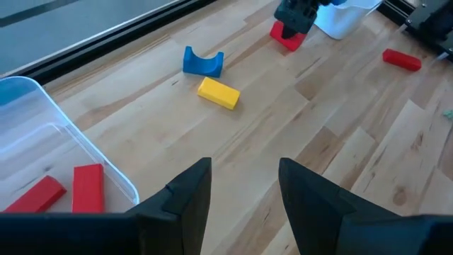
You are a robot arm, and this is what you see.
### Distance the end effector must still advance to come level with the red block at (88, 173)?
0.13 m.

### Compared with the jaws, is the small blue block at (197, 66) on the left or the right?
Left.

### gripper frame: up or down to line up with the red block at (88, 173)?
Down.

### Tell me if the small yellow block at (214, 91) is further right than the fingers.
No.

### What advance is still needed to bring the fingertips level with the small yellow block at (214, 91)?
0.25 m.

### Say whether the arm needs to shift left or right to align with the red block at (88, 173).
Left.

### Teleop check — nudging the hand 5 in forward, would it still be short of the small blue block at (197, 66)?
Yes.

